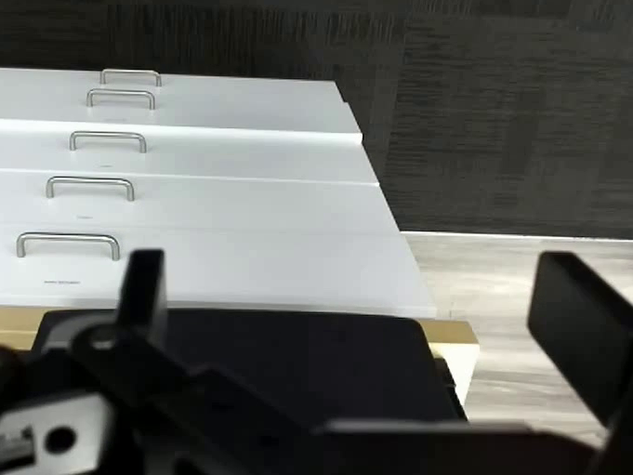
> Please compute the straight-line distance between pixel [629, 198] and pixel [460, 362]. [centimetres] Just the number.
120.7
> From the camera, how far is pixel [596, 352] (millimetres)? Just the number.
143
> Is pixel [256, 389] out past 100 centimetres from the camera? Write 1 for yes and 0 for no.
0
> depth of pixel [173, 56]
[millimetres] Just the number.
1392
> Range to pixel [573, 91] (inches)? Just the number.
61.1
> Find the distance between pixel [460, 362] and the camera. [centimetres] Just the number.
68.8
